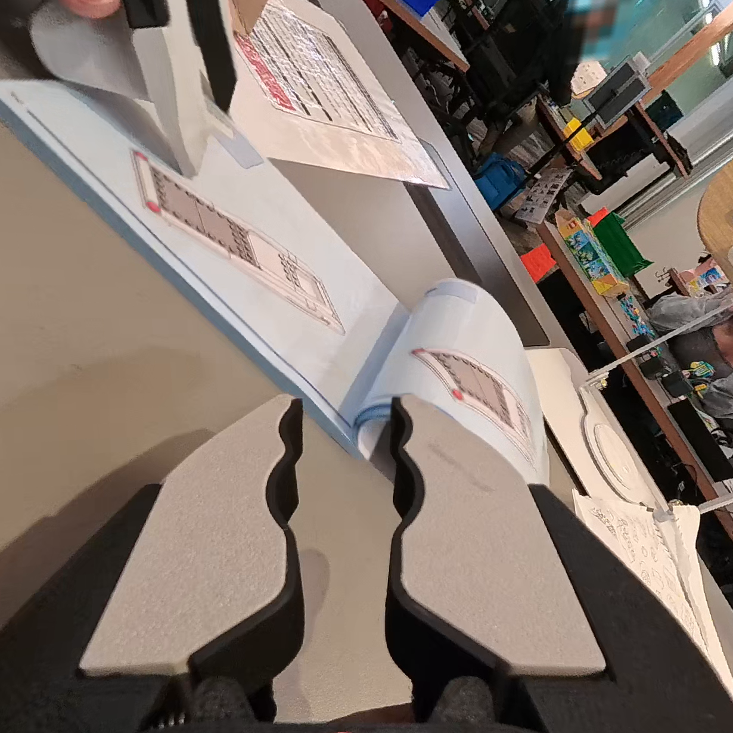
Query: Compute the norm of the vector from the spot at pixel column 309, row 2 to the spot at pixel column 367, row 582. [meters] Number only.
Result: 0.553
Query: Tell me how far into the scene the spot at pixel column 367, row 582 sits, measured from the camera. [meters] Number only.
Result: 0.178
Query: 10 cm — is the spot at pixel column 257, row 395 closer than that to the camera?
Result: Nope.
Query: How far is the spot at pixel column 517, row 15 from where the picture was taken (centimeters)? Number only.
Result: 356.1
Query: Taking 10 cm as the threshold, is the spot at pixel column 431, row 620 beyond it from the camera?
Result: Nope.
